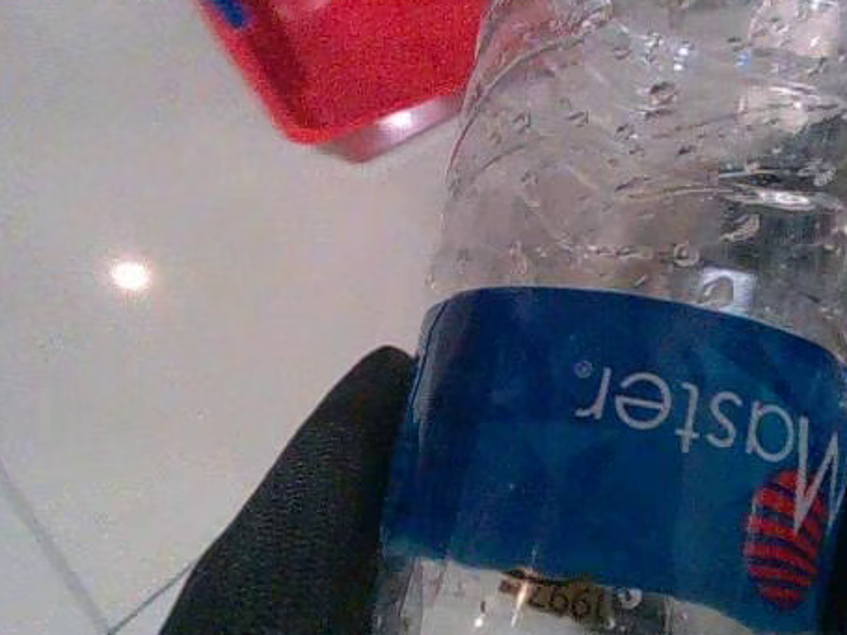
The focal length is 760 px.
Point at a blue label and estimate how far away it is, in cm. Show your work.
Pixel: (618, 440)
Endpoints: (597, 580), (657, 300)
Size in the image = √((657 − 597)² + (580 − 300)²) = 286 px
Physical size ≈ 2.5 cm
Distance from the camera = focal length × physical size ÷ size in the image = 760 × 2.5 ÷ 286 = 6.6 cm
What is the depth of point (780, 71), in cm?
8.9
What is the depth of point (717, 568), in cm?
6.4
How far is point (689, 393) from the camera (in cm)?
6.5
